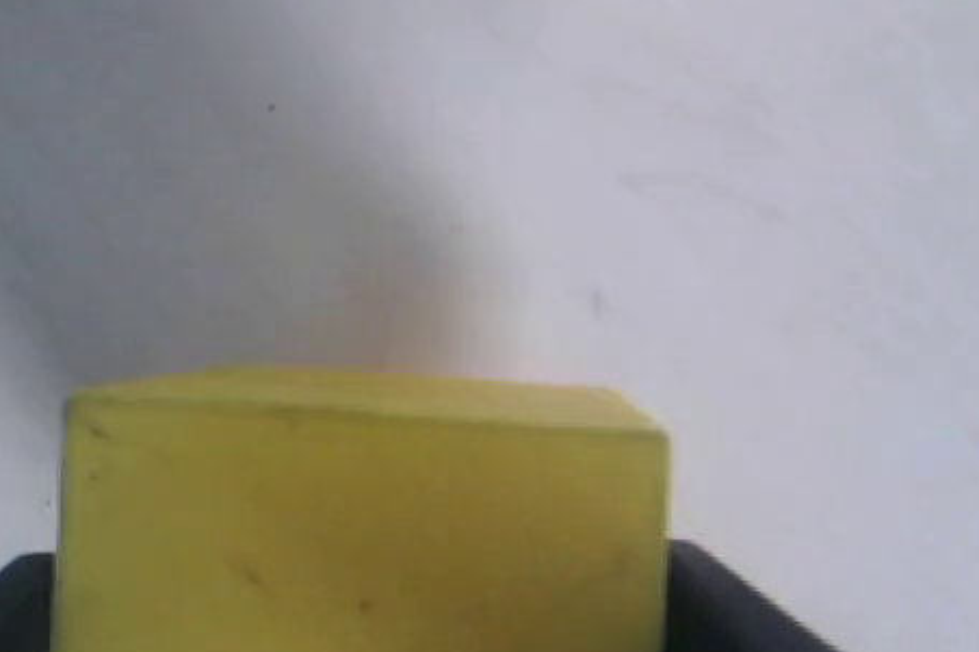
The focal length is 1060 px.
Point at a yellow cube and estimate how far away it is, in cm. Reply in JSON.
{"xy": [360, 601], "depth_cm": 9.2}
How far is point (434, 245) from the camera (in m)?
0.18
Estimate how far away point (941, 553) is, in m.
0.17
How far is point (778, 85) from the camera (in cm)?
16.4
